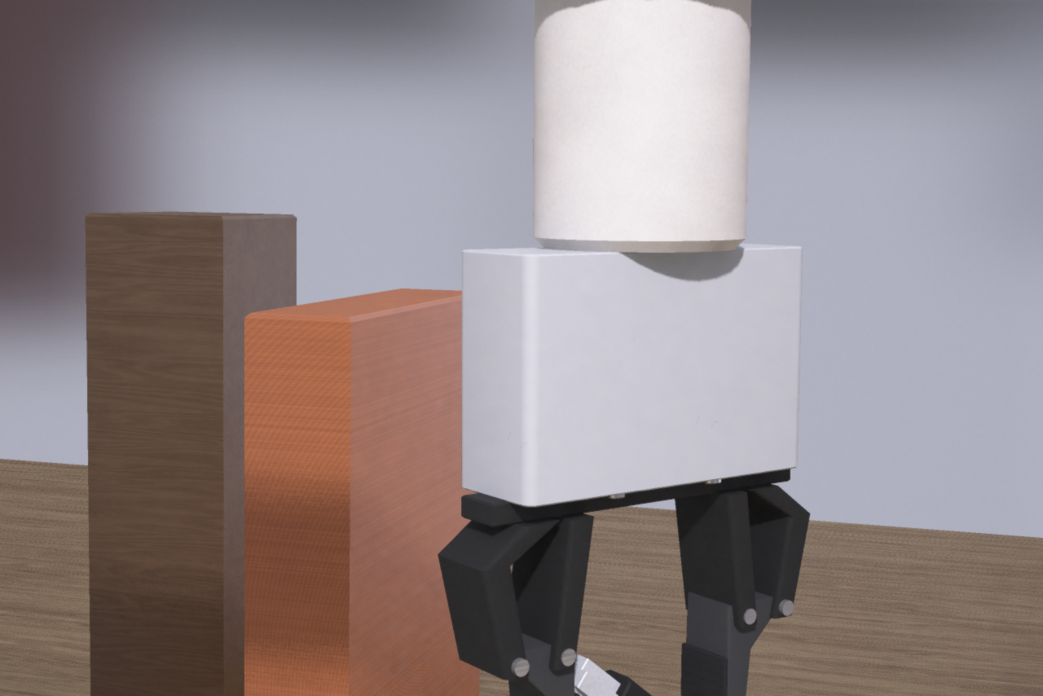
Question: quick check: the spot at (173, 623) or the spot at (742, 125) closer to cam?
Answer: The spot at (742, 125).

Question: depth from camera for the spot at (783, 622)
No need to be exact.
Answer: Approx. 11 feet.

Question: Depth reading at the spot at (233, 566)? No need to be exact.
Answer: Approx. 6 feet.

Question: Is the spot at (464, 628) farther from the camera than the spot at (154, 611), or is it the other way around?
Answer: The spot at (154, 611).

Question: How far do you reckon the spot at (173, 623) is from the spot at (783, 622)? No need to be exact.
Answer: Approx. 6 feet.

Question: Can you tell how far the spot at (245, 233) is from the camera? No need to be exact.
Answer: Approx. 6 feet.

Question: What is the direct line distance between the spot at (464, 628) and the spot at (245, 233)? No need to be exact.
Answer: Approx. 5 feet.

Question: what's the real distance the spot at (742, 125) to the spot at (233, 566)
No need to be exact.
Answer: Approx. 5 feet.

